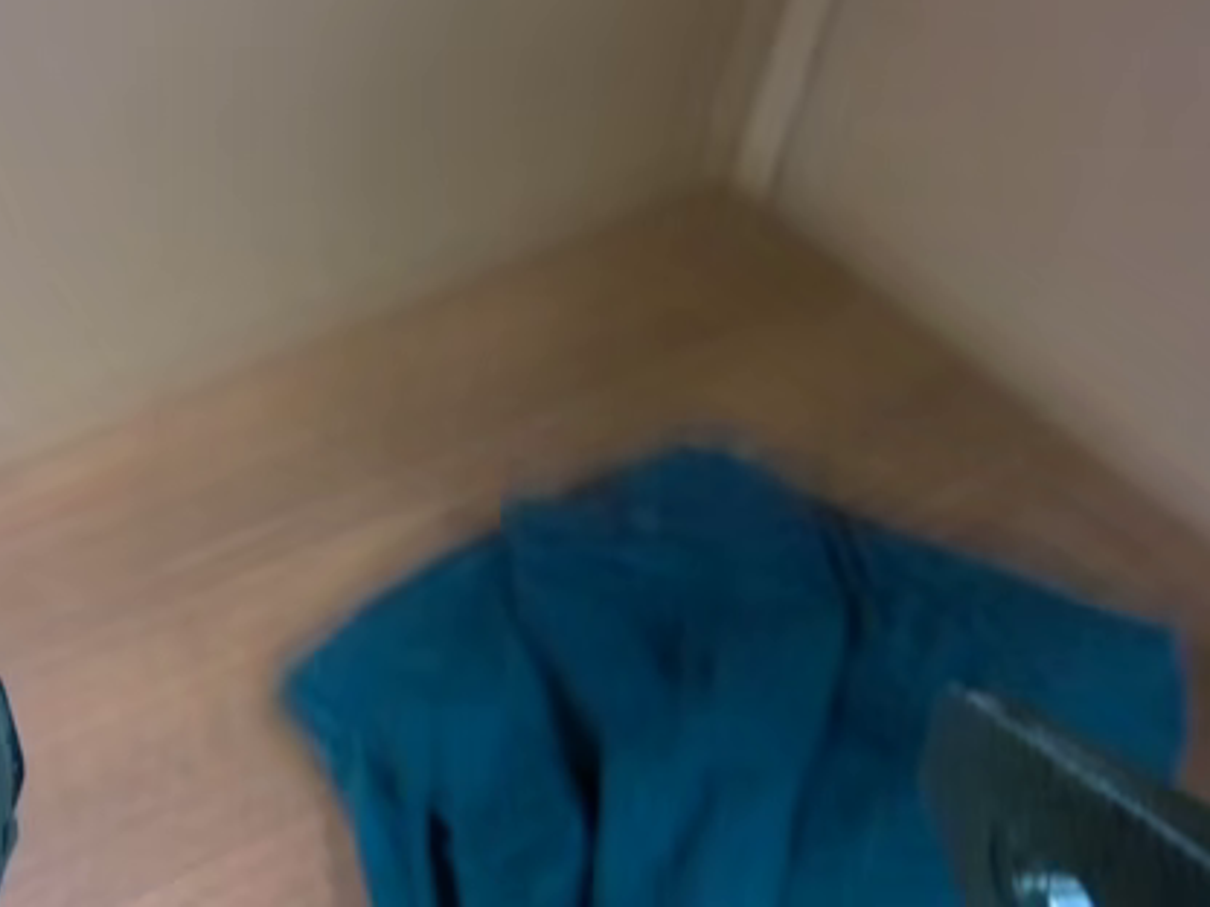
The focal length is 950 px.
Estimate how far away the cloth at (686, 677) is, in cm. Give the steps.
Physical size ~ 38.2 cm
Edges: (289, 677), (1179, 677)
Apparent size = 1179 - 289 = 890 px
Distance = focal length * physical size / apparent size = 950 * 38.2 / 890 = 40.8 cm
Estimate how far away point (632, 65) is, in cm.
53.6
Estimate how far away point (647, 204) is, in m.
0.63
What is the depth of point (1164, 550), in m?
0.45
